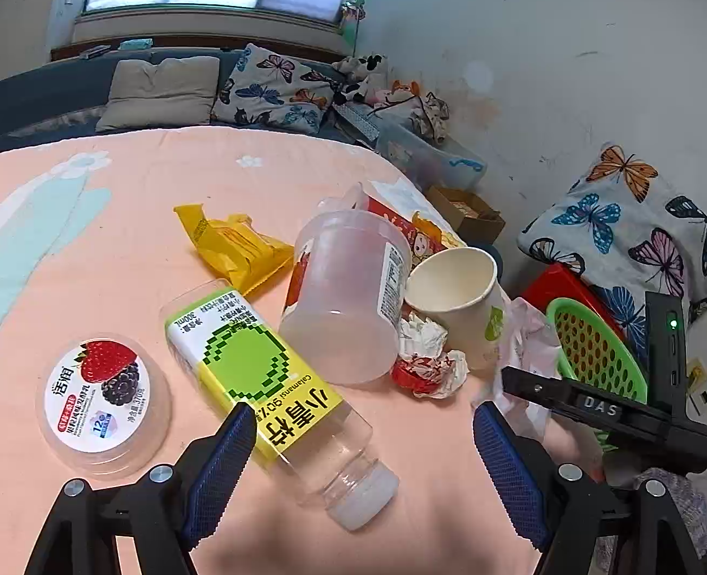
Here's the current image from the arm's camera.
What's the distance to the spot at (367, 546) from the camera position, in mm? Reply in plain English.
In camera coordinates, the spot at (367, 546) has a depth of 145 millimeters.
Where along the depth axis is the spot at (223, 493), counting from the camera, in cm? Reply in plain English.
The spot at (223, 493) is at a depth of 7.5 centimeters.
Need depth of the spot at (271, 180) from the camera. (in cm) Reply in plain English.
From the viewpoint of this photo, the spot at (271, 180) is 41.5 centimeters away.
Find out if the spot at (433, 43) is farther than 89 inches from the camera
No
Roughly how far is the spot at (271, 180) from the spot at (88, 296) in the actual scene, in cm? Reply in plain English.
The straight-line distance between the spot at (271, 180) and the spot at (88, 296) is 27.5 centimeters.
